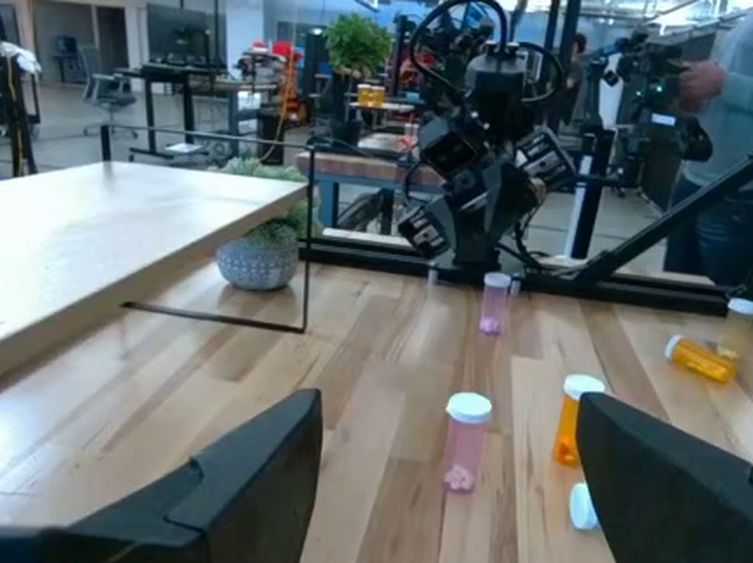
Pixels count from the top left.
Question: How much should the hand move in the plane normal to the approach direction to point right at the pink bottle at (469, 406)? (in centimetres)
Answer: Right 2.6 centimetres / down 11.2 centimetres.

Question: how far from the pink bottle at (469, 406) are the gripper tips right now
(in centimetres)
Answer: 24.2 centimetres.

